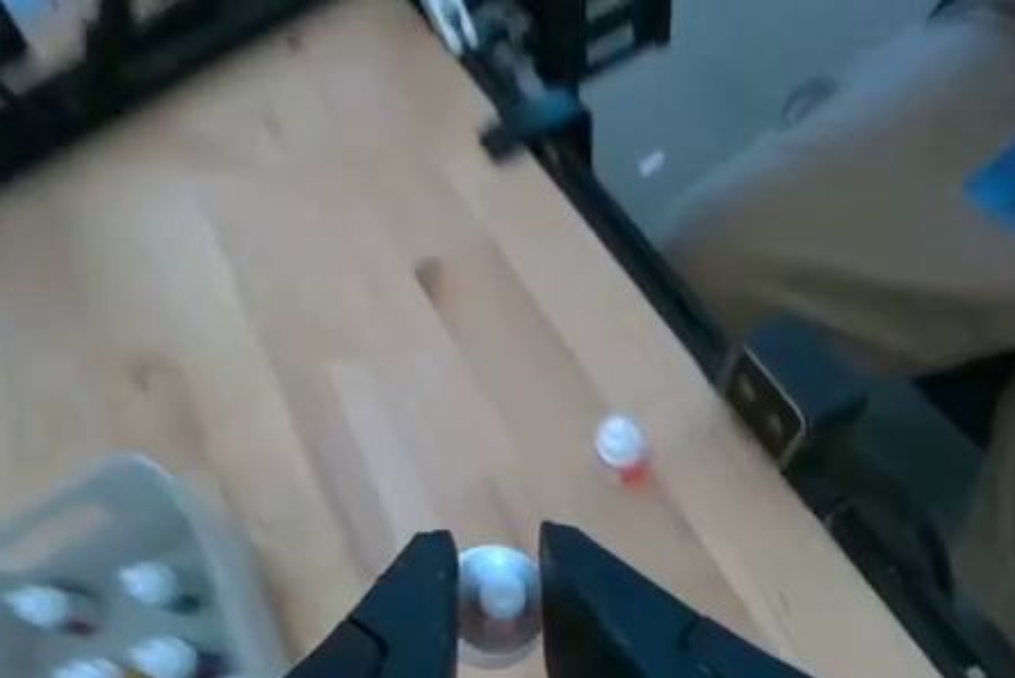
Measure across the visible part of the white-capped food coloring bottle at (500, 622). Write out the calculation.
Real size ≈ 1.7 cm
Edge pixels: (498, 543), (502, 667)
Apparent size = √((502 - 498)² + (667 - 543)²) = 124 px
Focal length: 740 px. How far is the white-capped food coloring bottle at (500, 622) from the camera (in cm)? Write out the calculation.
Distance from the camera = focal length · real size / apparent size = 740 · 1.7 / 124 = 10.1 cm
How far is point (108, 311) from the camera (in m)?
0.447
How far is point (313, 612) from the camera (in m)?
0.335
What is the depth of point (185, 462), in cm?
38.5
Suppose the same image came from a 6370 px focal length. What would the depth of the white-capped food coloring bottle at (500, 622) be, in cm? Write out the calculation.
Distance from the camera = focal length · real size / apparent size = 6370 · 1.7 / 124 = 87.3 cm
